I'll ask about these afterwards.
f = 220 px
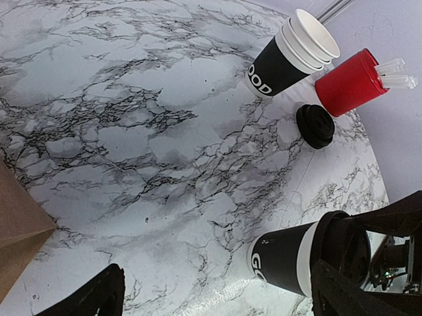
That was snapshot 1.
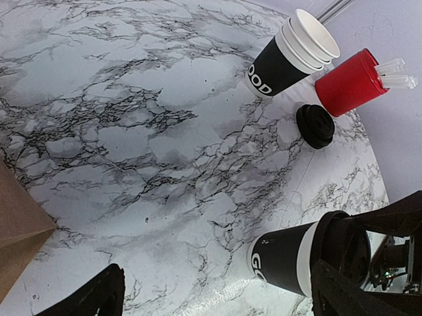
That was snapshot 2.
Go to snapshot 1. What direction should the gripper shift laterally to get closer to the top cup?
right
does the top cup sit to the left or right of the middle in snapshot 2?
right
